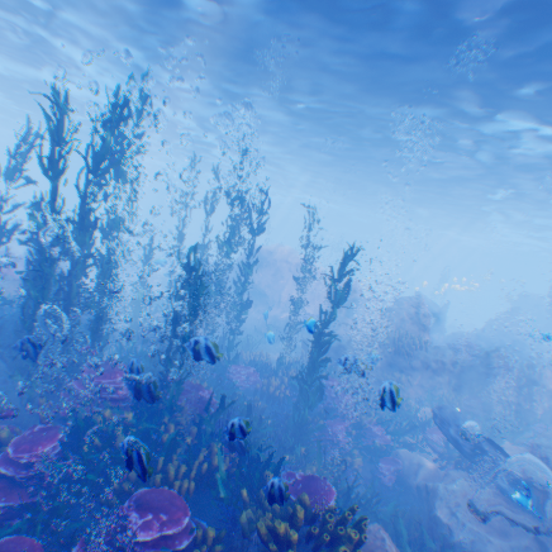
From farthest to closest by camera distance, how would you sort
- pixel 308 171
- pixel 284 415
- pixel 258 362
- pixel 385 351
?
pixel 308 171 > pixel 385 351 > pixel 258 362 > pixel 284 415

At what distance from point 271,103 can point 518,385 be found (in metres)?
17.8

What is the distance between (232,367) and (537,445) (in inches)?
385

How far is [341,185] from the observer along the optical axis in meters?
41.4

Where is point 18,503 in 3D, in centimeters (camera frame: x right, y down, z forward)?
(-435, 384, 651)

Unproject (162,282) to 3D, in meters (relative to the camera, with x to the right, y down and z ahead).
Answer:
(-8.76, 0.61, 31.05)

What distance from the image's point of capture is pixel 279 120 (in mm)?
24653

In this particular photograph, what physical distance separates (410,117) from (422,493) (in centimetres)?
1598

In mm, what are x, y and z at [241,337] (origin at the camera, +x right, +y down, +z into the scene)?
(-1800, 3191, 20540)

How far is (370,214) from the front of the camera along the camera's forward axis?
59604 mm

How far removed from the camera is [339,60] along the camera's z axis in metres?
15.5

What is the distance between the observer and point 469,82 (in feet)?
49.5

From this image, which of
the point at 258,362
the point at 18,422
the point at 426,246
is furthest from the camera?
the point at 426,246

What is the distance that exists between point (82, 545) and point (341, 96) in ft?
61.7

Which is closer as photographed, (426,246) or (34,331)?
(34,331)

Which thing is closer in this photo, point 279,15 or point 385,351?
point 279,15

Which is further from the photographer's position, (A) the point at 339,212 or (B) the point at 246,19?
(A) the point at 339,212

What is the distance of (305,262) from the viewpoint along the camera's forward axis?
15.1 m

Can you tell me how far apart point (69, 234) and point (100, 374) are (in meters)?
45.7

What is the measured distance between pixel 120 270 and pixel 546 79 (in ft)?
96.2

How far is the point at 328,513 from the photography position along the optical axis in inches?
244

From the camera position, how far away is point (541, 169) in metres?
22.7

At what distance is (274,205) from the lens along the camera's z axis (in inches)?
3159
